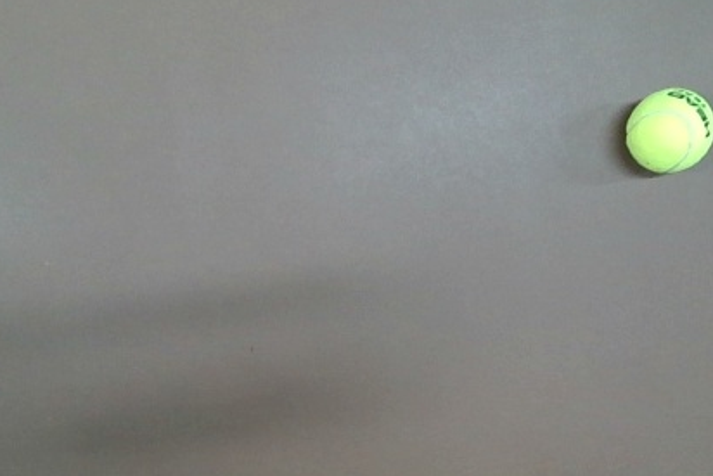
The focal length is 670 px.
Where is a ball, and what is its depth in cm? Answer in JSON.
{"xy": [672, 123], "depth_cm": 52.3}
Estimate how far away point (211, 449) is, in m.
0.63
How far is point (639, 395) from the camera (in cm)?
61.6
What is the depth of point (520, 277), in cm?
59.8
